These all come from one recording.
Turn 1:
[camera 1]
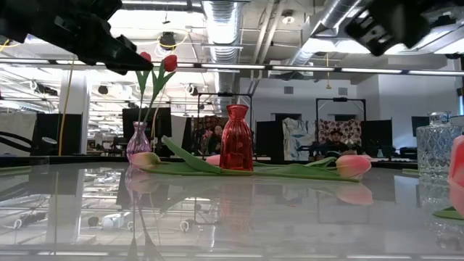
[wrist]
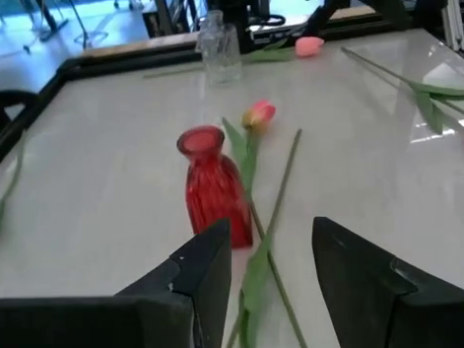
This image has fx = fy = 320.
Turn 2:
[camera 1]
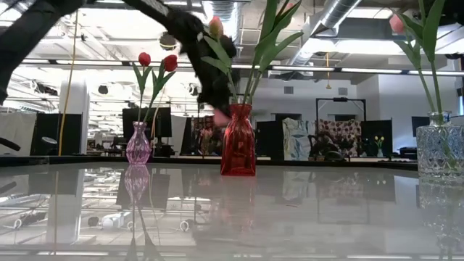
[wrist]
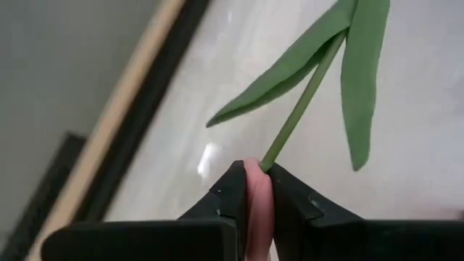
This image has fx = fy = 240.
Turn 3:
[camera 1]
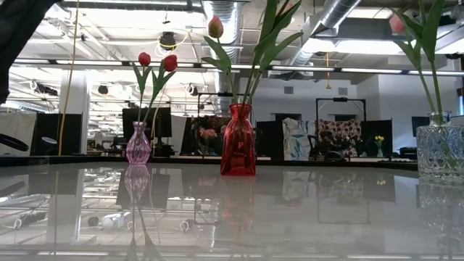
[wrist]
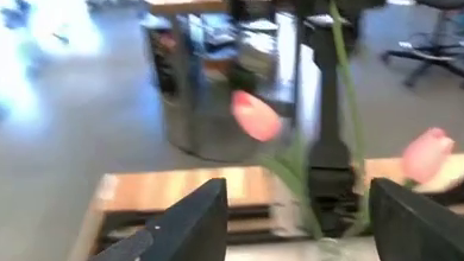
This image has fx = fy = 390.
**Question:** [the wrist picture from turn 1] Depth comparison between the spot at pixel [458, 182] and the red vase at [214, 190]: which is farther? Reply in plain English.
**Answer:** The spot at pixel [458, 182], it's more distant.

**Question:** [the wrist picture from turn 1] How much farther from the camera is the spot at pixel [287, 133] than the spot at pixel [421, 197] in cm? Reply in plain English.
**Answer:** Roughly 11.2 cm.

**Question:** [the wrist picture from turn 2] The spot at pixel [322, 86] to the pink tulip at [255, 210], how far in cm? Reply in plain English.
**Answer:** Somewhere around 18.6 cm.

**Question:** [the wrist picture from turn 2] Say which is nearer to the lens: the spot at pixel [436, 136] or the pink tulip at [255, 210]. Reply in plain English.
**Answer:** It looks like the pink tulip at [255, 210] is nearer.

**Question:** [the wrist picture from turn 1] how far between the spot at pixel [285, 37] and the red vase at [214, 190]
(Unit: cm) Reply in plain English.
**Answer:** Somewhere around 45.9 cm.

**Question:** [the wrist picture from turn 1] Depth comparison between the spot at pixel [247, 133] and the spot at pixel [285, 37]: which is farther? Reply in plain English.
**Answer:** The spot at pixel [285, 37] is further.

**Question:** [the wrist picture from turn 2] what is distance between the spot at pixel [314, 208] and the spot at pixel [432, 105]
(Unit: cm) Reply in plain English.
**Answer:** 25.5 cm

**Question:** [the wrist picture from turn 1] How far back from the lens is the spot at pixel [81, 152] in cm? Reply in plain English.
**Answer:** 46.7 cm, roughly.

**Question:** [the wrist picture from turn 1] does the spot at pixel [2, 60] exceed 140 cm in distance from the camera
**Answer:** Yep

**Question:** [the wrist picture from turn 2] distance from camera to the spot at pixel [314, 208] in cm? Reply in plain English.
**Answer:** That's 6.3 cm.

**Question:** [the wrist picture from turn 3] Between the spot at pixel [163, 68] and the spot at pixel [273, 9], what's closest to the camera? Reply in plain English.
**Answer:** Going with the spot at pixel [273, 9].

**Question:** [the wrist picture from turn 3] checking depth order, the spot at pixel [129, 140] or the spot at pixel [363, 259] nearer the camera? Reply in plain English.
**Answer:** Closer: the spot at pixel [363, 259]

